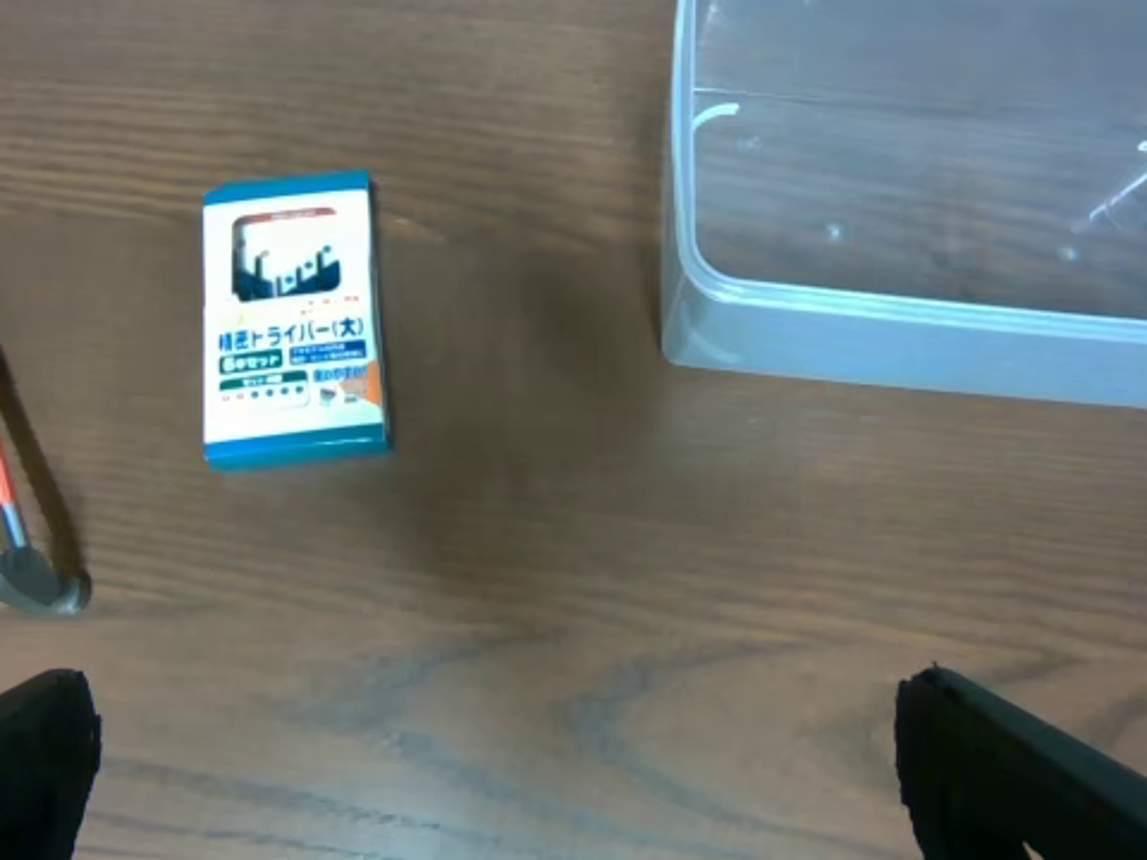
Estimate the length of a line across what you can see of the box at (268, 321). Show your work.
Actual size ≈ 7.7 cm
Edge pixels: (204, 327), (378, 313)
Apparent size = √((378 - 204)² + (327 - 313)²) = 175 px
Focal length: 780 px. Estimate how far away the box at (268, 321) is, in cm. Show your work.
Depth = focal length · actual size / apparent size = 780 · 7.7 / 175 = 34.3 cm
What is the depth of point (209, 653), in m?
0.319
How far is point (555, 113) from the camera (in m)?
0.406
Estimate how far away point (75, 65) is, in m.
0.410
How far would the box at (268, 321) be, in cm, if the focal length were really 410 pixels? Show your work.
Depth = focal length · actual size / apparent size = 410 · 7.7 / 175 = 18.0 cm
